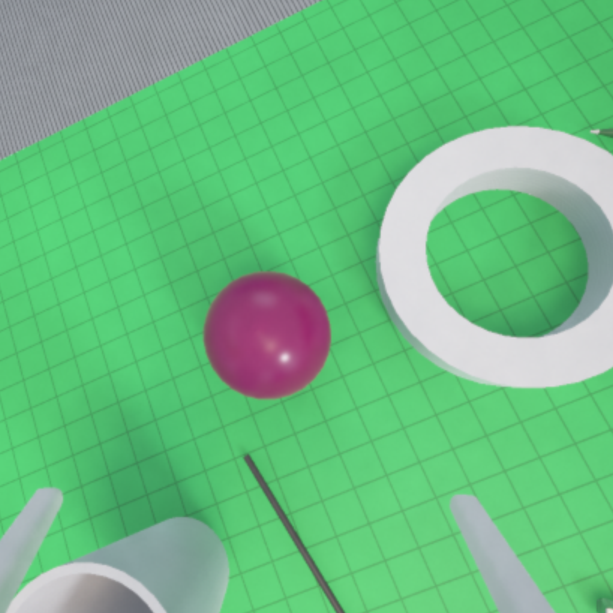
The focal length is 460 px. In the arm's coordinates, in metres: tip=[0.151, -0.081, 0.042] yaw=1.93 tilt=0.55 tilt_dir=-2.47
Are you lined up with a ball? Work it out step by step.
Ball: at (267, 334)
Where the gripper would land: (296, 445)
Gap right in the picture ≈ -0.005 m
Gap up in the picture ≈ 0.048 m
Picture right, in the arm's axes = (cos(yaw), sin(yaw)) = (cos(1.93), sin(1.93)) = (-0.352, 0.936)
Picture up, in the arm's axes = (-sin(yaw), cos(yaw)) = (-0.936, -0.352)
Move = gap right * picture right + gap up * picture up = -0.005 * (-0.352, 0.936) + 0.048 * (-0.936, -0.352) = (-0.043, -0.022) m
Target = tip + move = (0.151, -0.081) + (-0.043, -0.022) = (0.108, -0.103) m
Distance to move = sqrt((-0.043)^2 + (-0.022)^2) = 0.048 m
Lined up (within 0.02 m)? 0.048 >= 0.02, so no
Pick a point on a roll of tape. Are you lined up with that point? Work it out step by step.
Roll of tape: at (604, 231)
Where the gripper would land: (296, 445)
Gap right in the picture ≈ 0.135 m
Gap up in the picture ≈ 0.097 m
Picture right, in the arm's axes = (cos(yaw), sin(yaw)) = (cos(1.93), sin(1.93)) = (-0.352, 0.936)
Picture up, in the arm's axes = (-sin(yaw), cos(yaw)) = (-0.936, -0.352)
Move = gap right * picture right + gap up * picture up = 0.135 * (-0.352, 0.936) + 0.097 * (-0.936, -0.352) = (-0.138, 0.092) m
Target = tip + move = (0.151, -0.081) + (-0.138, 0.092) = (0.013, 0.011) m
Distance to move = sqrt((-0.138)^2 + 0.092^2) = 0.166 m
Lined up (within 0.02 m)? 0.166 >= 0.02, so no
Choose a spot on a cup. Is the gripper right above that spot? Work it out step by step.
Cup: at (111, 612)
Where the gripper would land: (296, 445)
Gap right in the picture ≈ -0.074 m
Gap up in the picture ≈ -0.067 m
Picture right, in the arm's axes = (cos(yaw), sin(yaw)) = (cos(1.93), sin(1.93)) = (-0.352, 0.936)
Picture up, in the arm's axes = (-sin(yaw), cos(yaw)) = (-0.936, -0.352)
Move = gap right * picture right + gap up * picture up = -0.074 * (-0.352, 0.936) + (-0.067) * (-0.936, -0.352) = (0.089, -0.046) m
Target = tip + move = (0.151, -0.081) + (0.089, -0.046) = (0.240, -0.127) m
Distance to move = sqrt(0.089^2 + (-0.046)^2) = 0.100 m
Lined up (within 0.02 m)? 0.100 >= 0.02, so no
